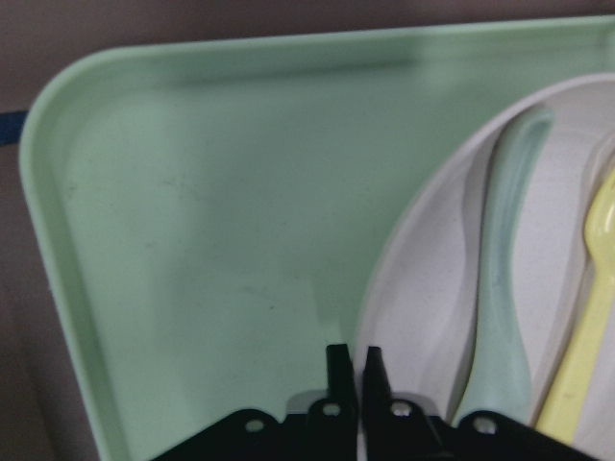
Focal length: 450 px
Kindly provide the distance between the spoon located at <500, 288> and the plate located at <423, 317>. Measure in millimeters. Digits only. 34
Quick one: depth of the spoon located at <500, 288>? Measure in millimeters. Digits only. 183
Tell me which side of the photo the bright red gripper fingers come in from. The gripper fingers are black, not red, and they come in from the bottom.
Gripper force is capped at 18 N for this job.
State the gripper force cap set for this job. 18 N
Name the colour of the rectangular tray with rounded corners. The tray is pale mint green.
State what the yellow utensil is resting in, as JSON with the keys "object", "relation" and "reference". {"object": "yellow utensil", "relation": "in", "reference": "round whitish dish"}
